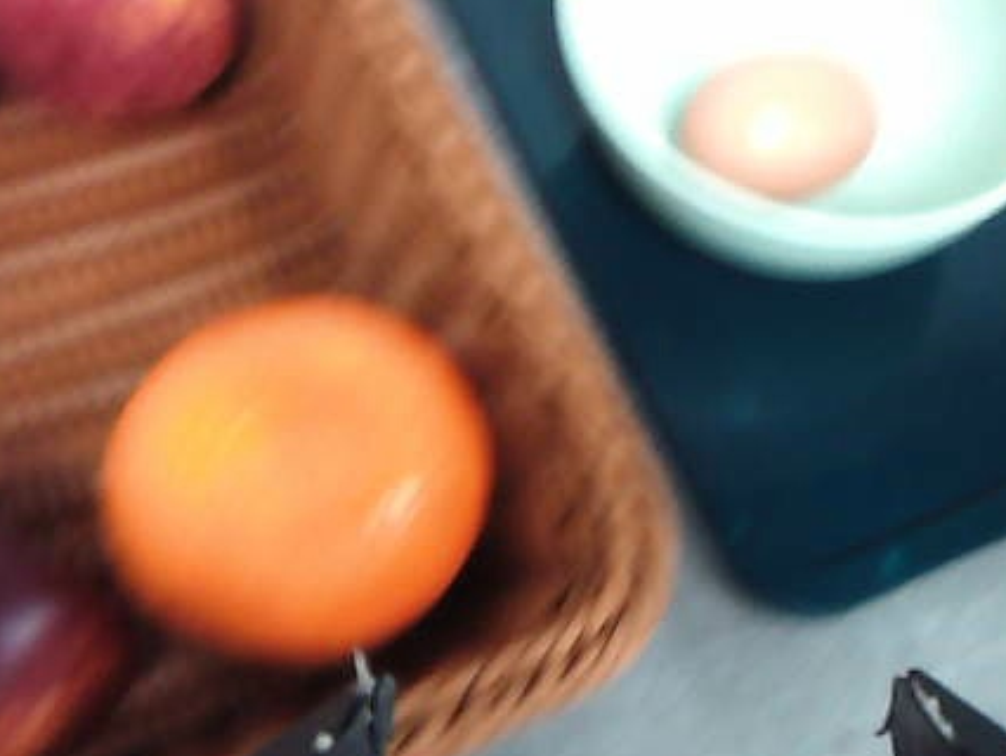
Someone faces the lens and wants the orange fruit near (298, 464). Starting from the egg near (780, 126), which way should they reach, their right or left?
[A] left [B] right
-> B
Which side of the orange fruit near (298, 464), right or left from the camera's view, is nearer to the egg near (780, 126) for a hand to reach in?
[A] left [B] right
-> B
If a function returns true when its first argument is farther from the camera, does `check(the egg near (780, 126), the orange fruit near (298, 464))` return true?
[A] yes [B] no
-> A
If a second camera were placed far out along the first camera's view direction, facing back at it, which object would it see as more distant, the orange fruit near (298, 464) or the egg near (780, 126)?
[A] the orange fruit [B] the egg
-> A
